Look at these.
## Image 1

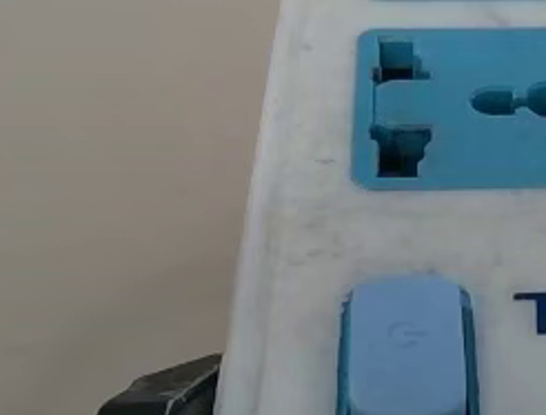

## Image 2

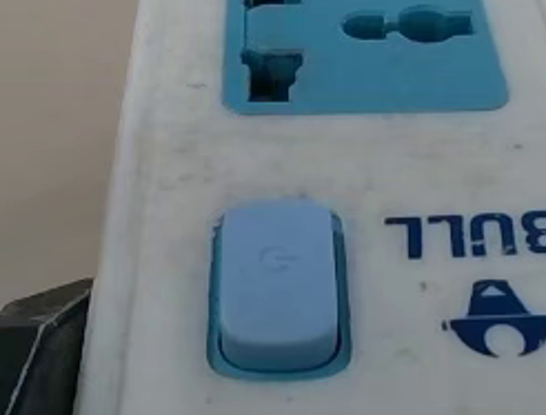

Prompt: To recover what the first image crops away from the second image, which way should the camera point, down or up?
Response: Down.

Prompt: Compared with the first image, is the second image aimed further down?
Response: Yes.

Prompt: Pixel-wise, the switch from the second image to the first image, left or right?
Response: Right.

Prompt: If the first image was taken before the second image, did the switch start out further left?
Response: No.

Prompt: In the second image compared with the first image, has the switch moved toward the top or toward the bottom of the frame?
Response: Toward the top.

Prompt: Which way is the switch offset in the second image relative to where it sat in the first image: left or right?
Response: Left.

